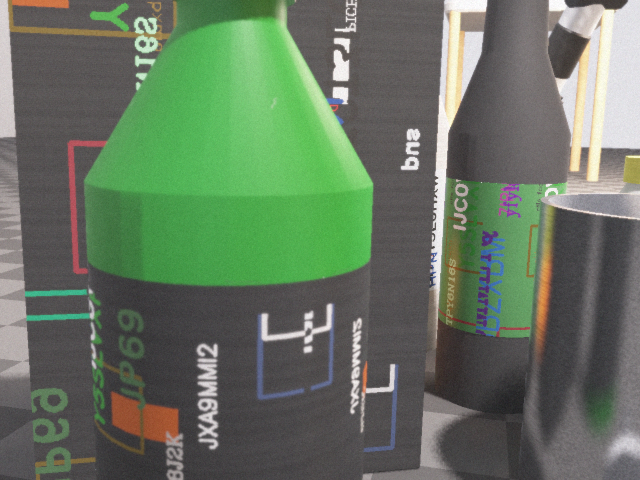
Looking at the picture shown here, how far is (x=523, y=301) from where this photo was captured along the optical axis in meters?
0.321

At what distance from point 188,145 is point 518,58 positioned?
0.739 feet

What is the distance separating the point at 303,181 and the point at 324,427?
0.184 ft

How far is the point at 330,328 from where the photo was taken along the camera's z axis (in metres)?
0.146

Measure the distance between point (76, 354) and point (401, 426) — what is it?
0.130 m

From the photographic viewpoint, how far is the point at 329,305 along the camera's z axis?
14.5 centimetres

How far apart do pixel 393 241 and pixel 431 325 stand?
17.4 cm

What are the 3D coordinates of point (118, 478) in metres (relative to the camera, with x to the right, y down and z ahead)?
(-0.046, 0.054, 0.150)

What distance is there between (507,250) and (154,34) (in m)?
0.188

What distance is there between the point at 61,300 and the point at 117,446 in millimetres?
100

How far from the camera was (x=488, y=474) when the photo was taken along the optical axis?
0.274 metres

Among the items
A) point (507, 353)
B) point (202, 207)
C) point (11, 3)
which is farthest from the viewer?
point (507, 353)

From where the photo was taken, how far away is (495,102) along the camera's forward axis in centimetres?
31.3

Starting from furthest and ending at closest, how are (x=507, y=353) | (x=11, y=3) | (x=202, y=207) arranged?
(x=507, y=353)
(x=11, y=3)
(x=202, y=207)

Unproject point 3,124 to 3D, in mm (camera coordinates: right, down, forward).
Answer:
(-1851, -675, 3878)

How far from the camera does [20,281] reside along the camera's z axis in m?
0.571

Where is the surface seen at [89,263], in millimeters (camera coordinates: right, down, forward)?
(-53, 5, 152)

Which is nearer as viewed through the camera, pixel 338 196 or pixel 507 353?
pixel 338 196

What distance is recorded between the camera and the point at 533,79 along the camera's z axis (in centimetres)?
31.2

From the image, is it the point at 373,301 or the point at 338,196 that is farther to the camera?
the point at 373,301

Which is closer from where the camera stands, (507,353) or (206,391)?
(206,391)

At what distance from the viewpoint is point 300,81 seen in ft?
0.489

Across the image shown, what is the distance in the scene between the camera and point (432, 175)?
255 millimetres
